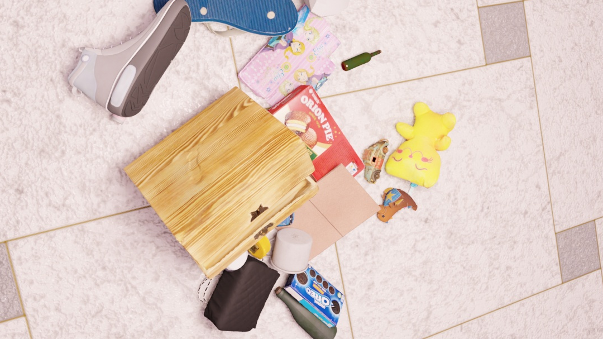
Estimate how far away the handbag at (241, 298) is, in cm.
109.9
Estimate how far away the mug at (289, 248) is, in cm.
111.8
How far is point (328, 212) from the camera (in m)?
1.13
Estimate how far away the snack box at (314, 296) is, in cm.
115.3
